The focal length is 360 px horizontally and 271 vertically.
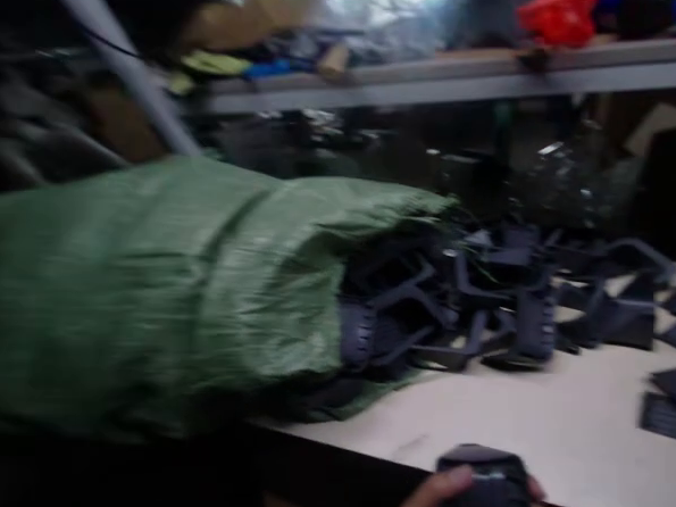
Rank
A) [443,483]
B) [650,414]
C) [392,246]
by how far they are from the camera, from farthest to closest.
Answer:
[392,246] > [650,414] > [443,483]

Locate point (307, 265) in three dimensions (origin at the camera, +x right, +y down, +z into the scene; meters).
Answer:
(-0.035, 0.022, 0.470)

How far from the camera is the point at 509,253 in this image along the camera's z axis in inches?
21.87

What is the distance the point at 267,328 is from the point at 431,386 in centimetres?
25.8

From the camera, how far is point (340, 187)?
0.562m

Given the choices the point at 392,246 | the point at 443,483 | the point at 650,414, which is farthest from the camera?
the point at 392,246

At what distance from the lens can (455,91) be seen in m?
0.491

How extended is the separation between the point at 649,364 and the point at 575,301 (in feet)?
0.590

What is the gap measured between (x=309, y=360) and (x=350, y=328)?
86mm

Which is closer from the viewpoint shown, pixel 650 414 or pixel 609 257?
pixel 650 414

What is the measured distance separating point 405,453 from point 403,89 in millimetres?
620

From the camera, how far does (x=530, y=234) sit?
0.607m

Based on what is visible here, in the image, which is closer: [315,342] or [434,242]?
[315,342]

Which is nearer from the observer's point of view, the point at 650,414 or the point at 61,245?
the point at 650,414

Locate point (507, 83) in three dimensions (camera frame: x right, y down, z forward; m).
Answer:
(0.201, -0.261, 0.451)

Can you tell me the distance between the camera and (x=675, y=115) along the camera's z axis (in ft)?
3.762

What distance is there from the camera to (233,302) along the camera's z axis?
0.412m

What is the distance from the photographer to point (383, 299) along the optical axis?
504 mm

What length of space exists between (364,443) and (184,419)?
0.217 metres

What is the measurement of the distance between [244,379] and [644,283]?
0.626 m

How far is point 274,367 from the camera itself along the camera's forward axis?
394 millimetres

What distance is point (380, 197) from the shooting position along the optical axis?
482 mm

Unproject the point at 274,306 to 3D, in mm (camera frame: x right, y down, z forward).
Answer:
(-69, 80, 425)
